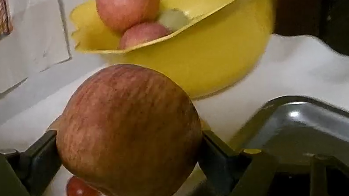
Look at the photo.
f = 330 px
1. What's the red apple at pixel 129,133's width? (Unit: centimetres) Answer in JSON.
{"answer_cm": 5.3}
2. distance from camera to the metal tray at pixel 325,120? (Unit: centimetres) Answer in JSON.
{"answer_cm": 24.2}
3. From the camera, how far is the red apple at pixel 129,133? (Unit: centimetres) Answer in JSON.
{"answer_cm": 10.6}
